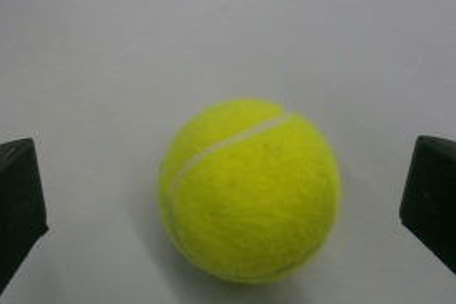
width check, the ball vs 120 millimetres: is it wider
Nope
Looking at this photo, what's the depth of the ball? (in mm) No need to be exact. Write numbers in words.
One hundred six millimetres
